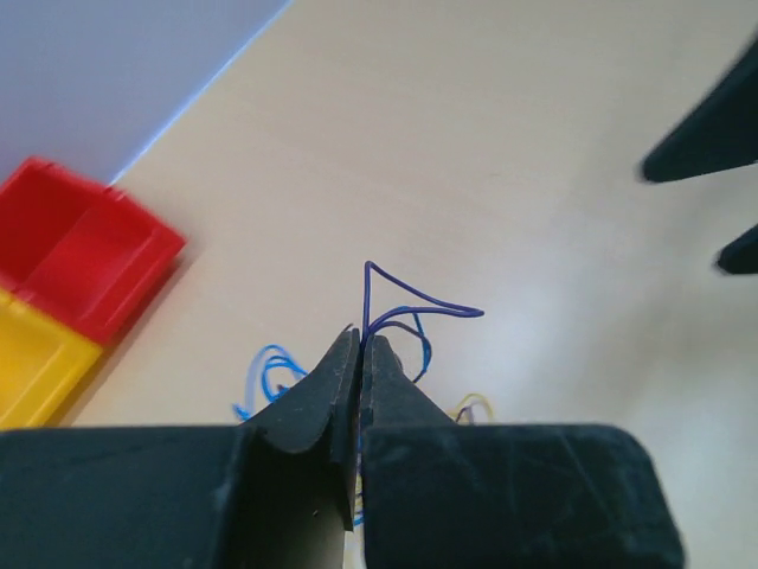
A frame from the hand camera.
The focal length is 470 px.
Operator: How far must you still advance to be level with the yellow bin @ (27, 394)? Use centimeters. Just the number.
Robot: 8.9
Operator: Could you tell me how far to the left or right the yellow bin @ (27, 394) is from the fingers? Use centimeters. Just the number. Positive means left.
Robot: 28.1
